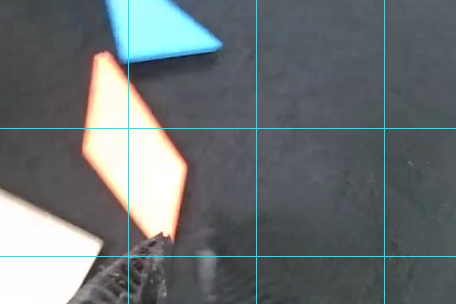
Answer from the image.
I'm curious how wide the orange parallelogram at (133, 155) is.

0.030 m.

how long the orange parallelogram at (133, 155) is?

0.060 m.

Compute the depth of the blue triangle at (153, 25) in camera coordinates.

0.141 m.

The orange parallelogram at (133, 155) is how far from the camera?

0.149 m.

